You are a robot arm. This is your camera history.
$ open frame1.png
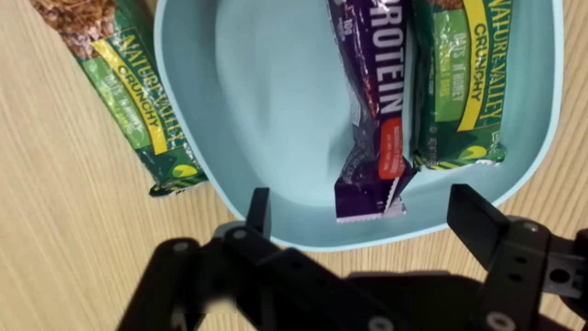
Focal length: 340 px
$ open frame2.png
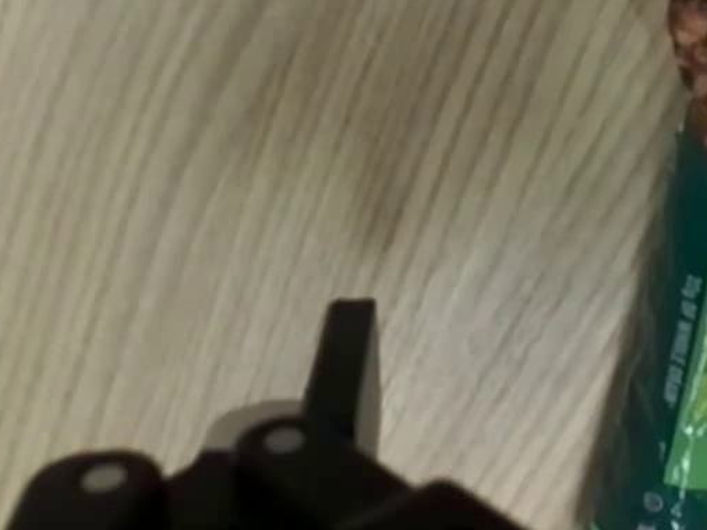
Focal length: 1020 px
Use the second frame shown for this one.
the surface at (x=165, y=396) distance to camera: 200 mm
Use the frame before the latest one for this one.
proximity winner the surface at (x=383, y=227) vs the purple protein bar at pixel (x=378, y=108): the purple protein bar at pixel (x=378, y=108)
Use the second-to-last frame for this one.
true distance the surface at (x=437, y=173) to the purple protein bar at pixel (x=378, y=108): 89 mm
